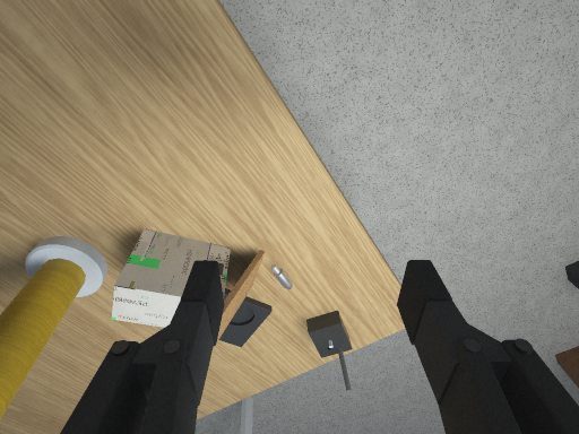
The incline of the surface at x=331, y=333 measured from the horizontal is 0 deg.
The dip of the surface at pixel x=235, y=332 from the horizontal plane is 0 deg.
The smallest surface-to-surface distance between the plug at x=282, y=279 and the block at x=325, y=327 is 8.4 cm.
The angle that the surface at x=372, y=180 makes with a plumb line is 90 deg.
